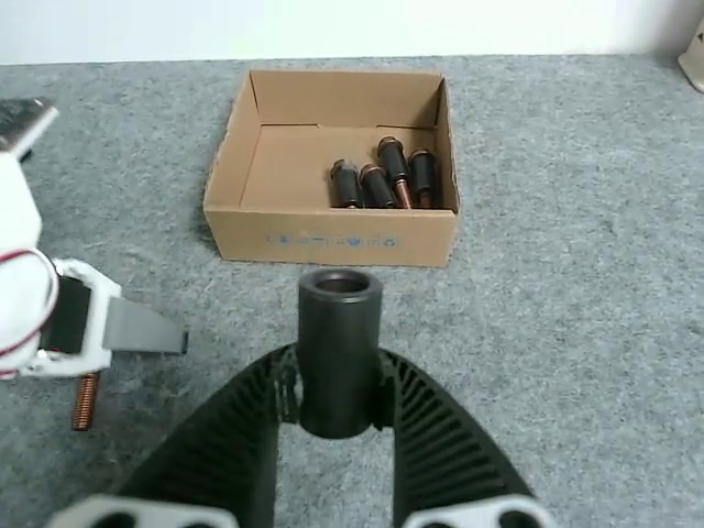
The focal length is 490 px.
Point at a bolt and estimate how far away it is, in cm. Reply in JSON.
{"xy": [83, 402], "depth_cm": 26.7}
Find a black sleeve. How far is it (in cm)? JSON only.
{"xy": [339, 341], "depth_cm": 9.8}
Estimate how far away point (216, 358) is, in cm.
29.0
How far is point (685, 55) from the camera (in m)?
0.467
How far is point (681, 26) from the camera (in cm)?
46.8
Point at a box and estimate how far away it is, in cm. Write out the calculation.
Position in the image: (330, 240)
Endpoints: (212, 164), (455, 170)
Size in pixels = √((455 - 212)² + (170 - 164)²) = 243 px
True size ≈ 15.7 cm
Distance = focal length × true size / size in pixels = 490 × 15.7 / 243 = 31.7 cm
